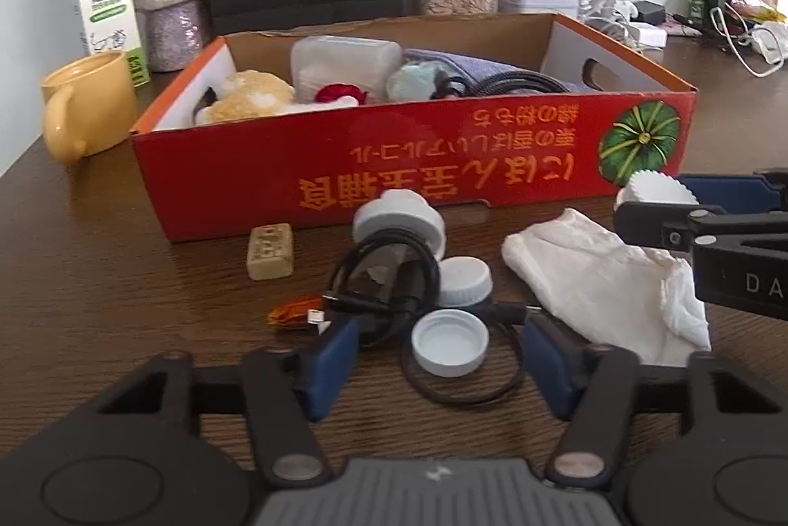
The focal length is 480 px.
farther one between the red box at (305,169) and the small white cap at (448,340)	The red box.
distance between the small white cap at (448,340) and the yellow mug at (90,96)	372 mm.
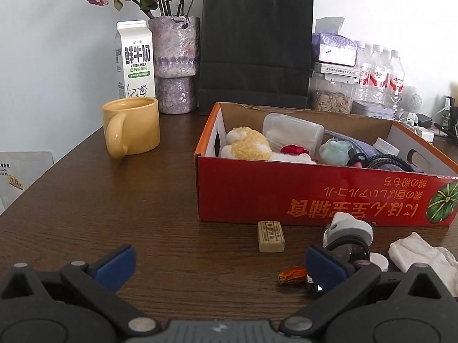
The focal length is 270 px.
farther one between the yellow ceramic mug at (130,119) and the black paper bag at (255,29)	The black paper bag.
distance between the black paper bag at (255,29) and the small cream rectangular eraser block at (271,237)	490 mm.
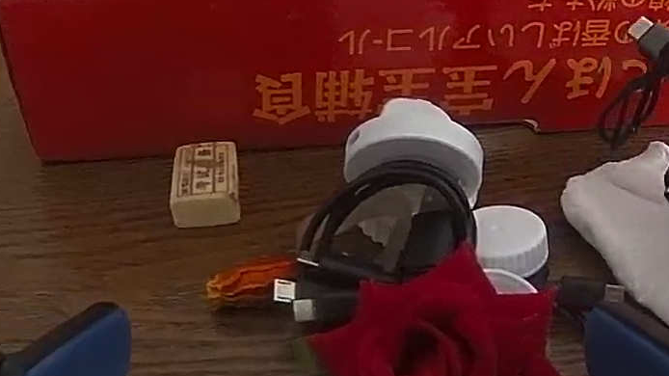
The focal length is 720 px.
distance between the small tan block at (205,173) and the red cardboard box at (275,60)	44 mm.
